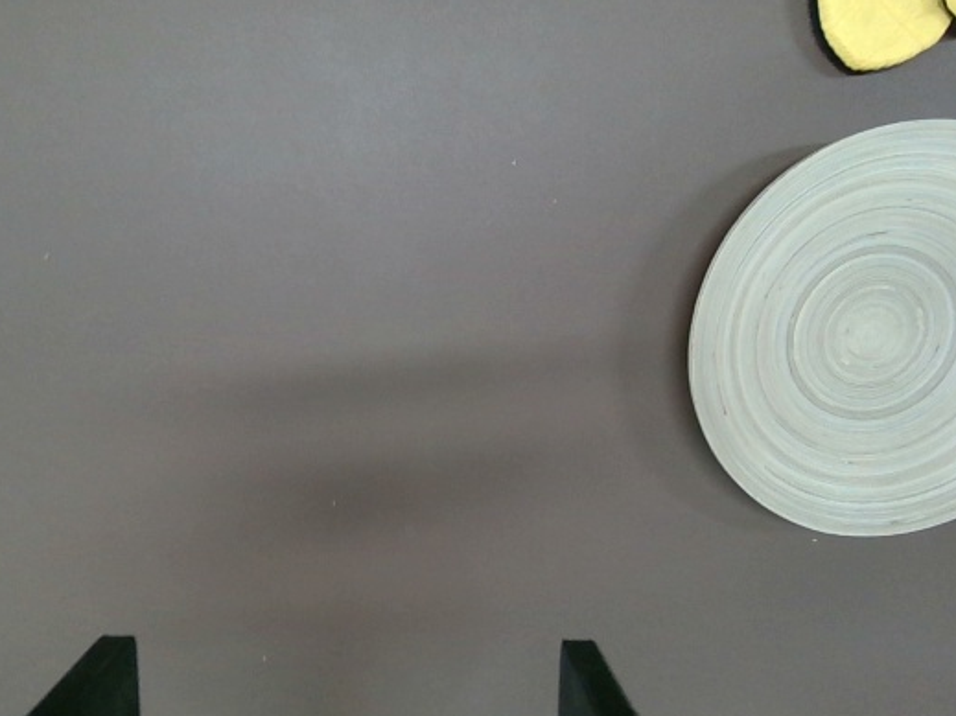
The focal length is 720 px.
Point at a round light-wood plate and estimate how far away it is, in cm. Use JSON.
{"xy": [842, 330], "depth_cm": 51.9}
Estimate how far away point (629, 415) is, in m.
0.547
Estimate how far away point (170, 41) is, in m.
0.485
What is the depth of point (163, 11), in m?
0.481
